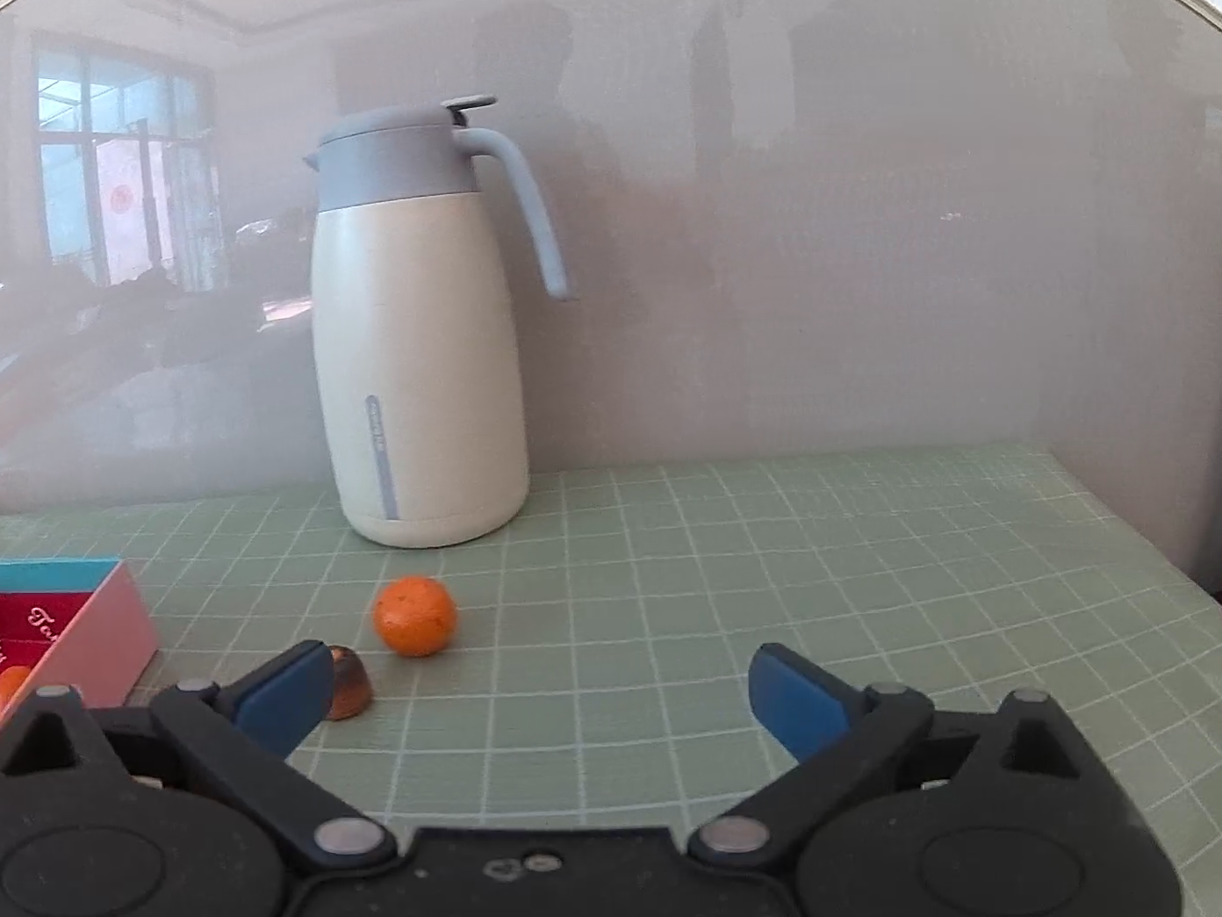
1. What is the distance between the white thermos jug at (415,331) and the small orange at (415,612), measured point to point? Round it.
roughly 16 cm
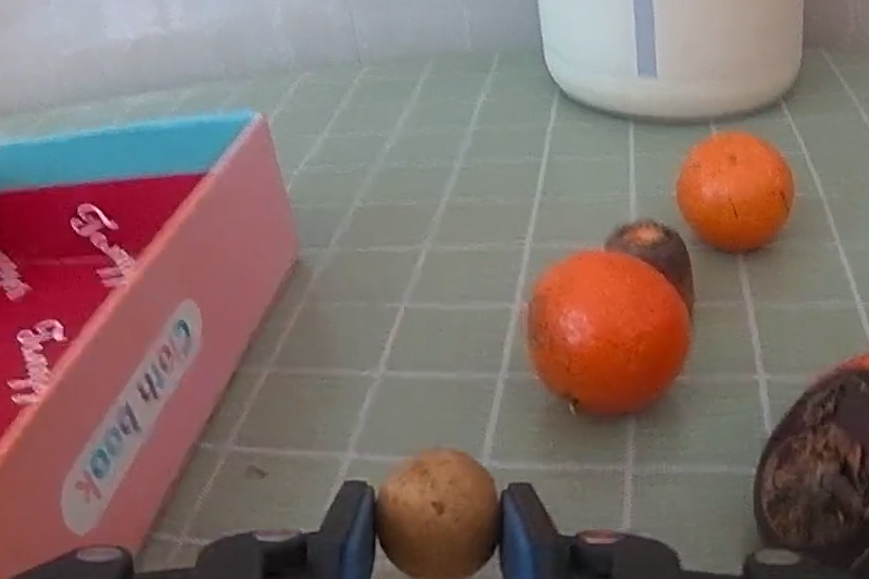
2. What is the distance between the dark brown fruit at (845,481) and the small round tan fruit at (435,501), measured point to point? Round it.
roughly 8 cm
